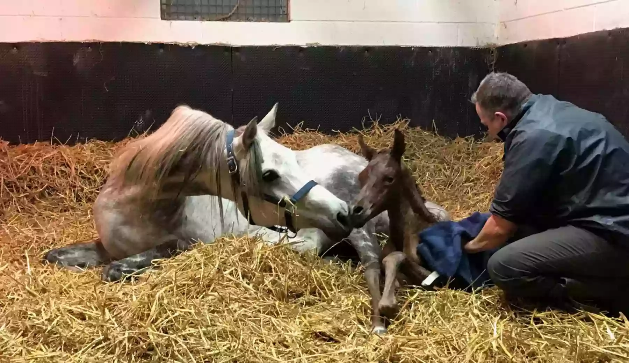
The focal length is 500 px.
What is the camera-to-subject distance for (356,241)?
2920 mm

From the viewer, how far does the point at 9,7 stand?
163 inches

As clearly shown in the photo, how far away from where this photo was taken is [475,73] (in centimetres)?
484

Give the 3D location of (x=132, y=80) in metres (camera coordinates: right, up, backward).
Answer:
(-1.57, 0.87, -4.30)

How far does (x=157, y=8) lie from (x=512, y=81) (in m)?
3.22

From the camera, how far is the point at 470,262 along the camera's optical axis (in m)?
2.51

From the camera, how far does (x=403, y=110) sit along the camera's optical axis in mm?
4781

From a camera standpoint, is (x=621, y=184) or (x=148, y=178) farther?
(x=148, y=178)

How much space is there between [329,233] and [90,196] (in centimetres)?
230

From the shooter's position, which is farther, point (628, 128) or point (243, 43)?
point (243, 43)

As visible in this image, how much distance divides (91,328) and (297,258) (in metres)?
1.03

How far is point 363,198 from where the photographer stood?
242 cm

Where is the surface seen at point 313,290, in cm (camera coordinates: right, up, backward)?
(-1, -52, -238)

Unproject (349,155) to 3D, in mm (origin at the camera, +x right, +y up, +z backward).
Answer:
(247, 180, -3463)

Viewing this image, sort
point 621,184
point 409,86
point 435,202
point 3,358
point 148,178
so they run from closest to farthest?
1. point 3,358
2. point 621,184
3. point 148,178
4. point 435,202
5. point 409,86

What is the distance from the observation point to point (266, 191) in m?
2.48

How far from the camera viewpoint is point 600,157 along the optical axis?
210cm

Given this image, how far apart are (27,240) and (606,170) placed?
332cm

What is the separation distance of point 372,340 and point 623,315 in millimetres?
1080

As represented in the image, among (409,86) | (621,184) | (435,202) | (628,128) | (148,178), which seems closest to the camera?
(621,184)

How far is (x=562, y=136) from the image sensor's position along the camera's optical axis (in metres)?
2.06

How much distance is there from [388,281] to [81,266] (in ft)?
5.89

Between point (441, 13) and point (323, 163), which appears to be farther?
point (441, 13)
